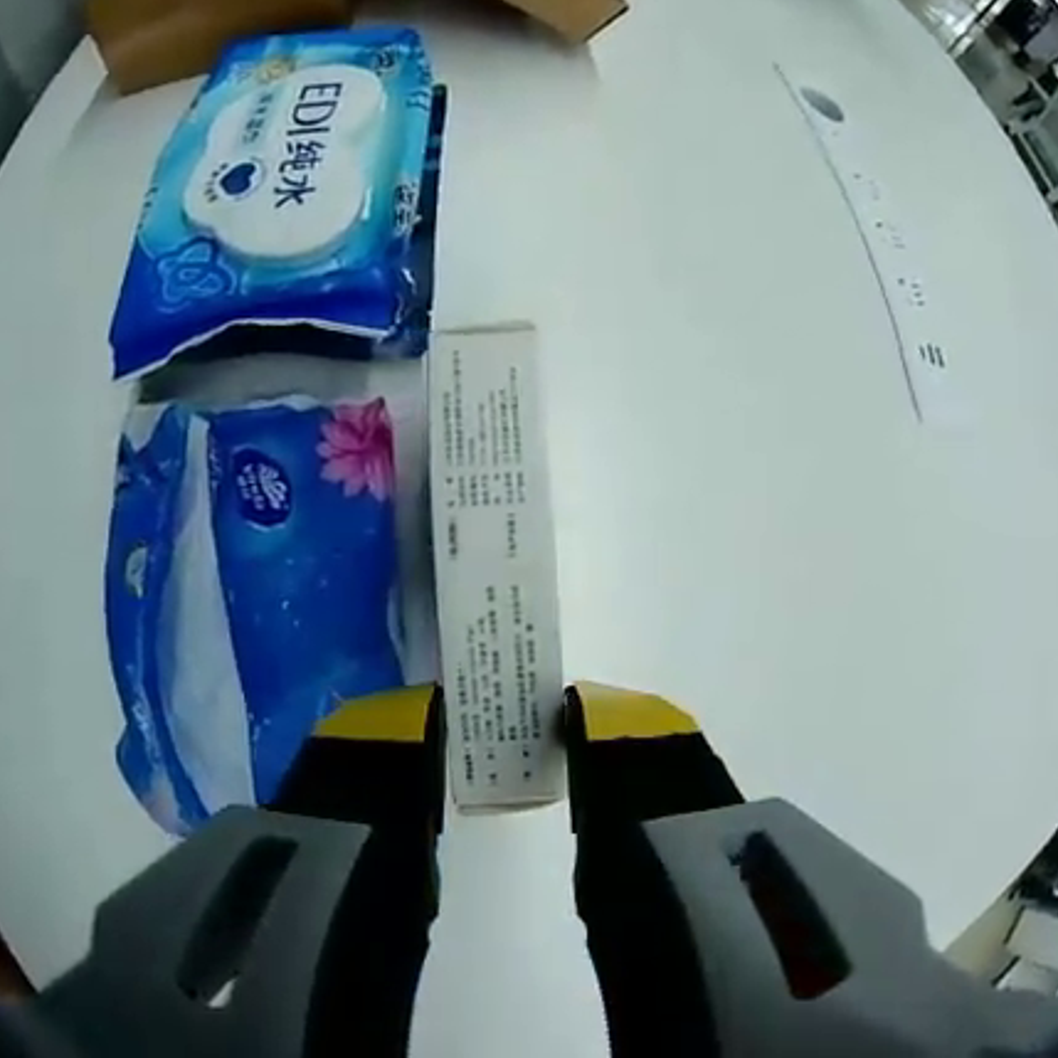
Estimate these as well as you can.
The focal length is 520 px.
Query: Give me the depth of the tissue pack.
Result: 113 mm
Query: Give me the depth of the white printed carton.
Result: 118 mm
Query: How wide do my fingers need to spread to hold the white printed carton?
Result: 28 mm
